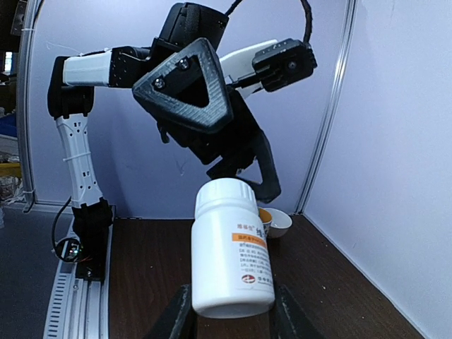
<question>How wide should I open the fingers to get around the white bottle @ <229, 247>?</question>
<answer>About 3.0 cm</answer>
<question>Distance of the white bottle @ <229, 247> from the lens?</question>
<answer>About 8.3 cm</answer>
